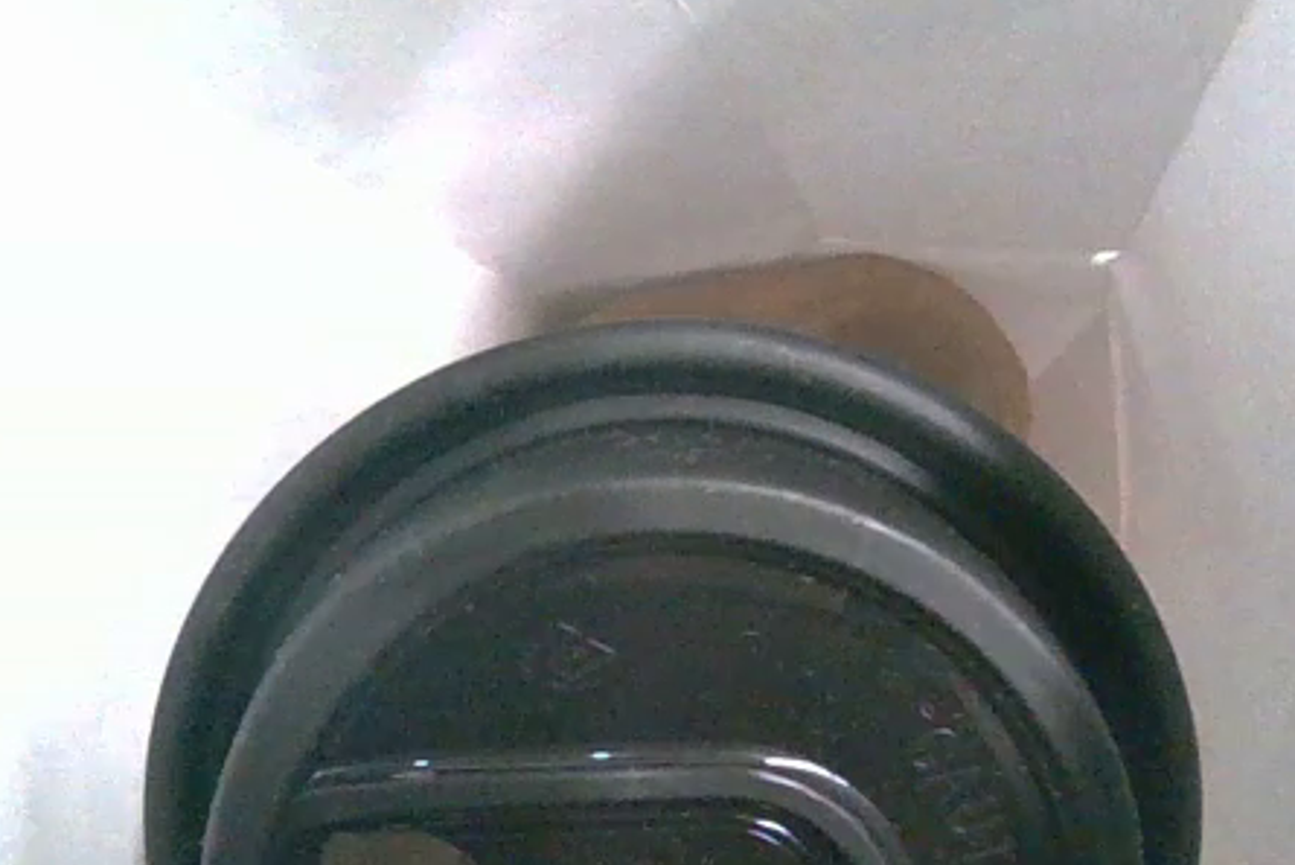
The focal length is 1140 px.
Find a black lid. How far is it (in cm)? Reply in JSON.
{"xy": [755, 706], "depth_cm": 8.2}
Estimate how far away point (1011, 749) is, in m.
0.081
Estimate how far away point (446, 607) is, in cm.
7.9
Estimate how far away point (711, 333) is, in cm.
8.6
